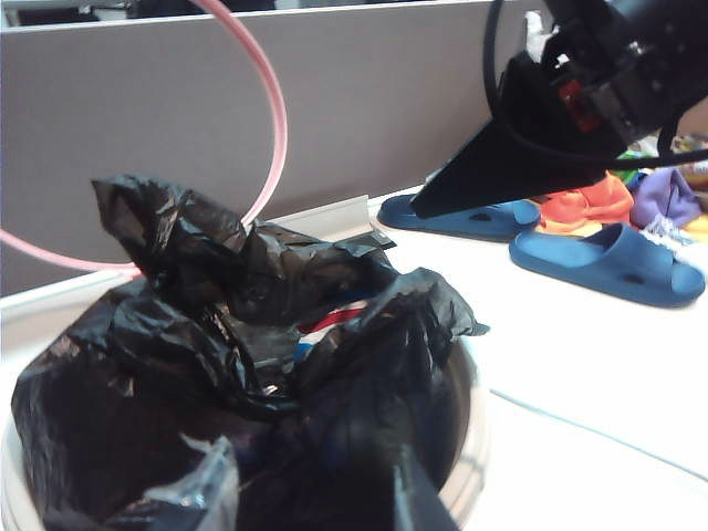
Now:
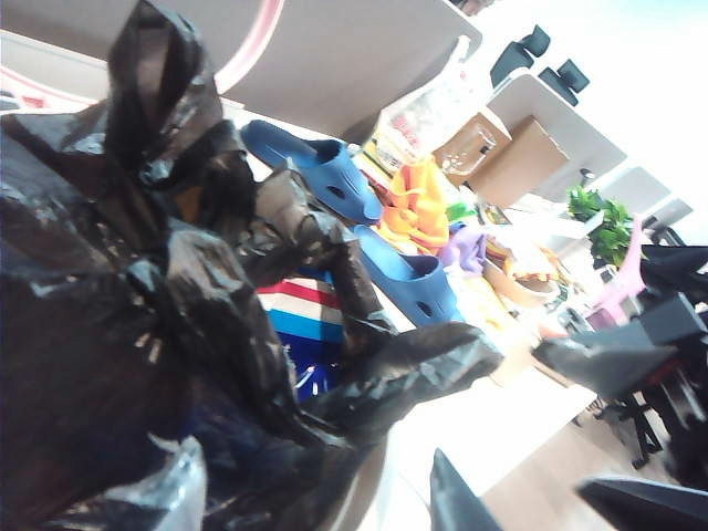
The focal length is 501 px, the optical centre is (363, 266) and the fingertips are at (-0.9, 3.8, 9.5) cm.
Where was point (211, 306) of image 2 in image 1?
[150, 343]
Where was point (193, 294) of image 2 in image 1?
[133, 340]
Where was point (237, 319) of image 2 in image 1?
[175, 344]
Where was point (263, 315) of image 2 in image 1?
[203, 336]
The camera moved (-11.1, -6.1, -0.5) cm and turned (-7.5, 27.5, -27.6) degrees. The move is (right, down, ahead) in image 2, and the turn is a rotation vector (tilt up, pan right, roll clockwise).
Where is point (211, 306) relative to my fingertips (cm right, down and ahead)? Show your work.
In image 1: (150, 343)
Lens distortion: small
Without the rotation = (150, 343) rotated by (7.5, -27.5, 27.6) degrees = (-237, 66)
Parallax in x = -237 - 211 = -448 px
Pixels from centre = -237 - 363 = -600 px
Depth = (focal length * move right - pixels from centre * move ahead) / parallax = (501 * (-11.1) - (-600) * (-0.5)) / (-448) = (-5561.1 - 300) / (-448) = -5861.1 / (-448) = 13.1 cm
Right of the camera = (x - centre x) * depth / focal length = (211 - 363) * 13.1 / 501 = -4.0 cm
Down from the camera = (y - centre y) * depth / focal length = (306 - 266) * 13.1 / 501 = 1.0 cm
From the fingertips = (right, down, depth) - fingertips = (-4.0, 1.0, 13.1) - (-0.9, 3.8, 9.5) = (-3.1, -2.8, 3.6) cm
Between the fingers? no
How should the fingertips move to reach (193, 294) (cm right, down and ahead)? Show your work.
In image 1: (133, 340)
Lens distortion: small
Without the rotation = (133, 340) rotated by (7.5, -27.5, 27.6) degrees = (-269, 46)
Parallax in x = -269 - 193 = -462 px
Pixels from centre = -269 - 363 = -632 px
Depth = (focal length * move right - pixels from centre * move ahead) / parallax = (501 * (-11.1) - (-632) * (-0.5)) / (-462) = (-5561.1 - 316) / (-462) = -5877.1 / (-462) = 12.7 cm
Right of the camera = (x - centre x) * depth / focal length = (193 - 363) * 12.7 / 501 = -4.3 cm
Down from the camera = (y - centre y) * depth / focal length = (294 - 266) * 12.7 / 501 = 0.7 cm
From the fingertips = (right, down, depth) - fingertips = (-4.3, 0.7, 12.7) - (-0.9, 3.8, 9.5) = (-3.4, -3.1, 3.2) cm
Between the fingers? no
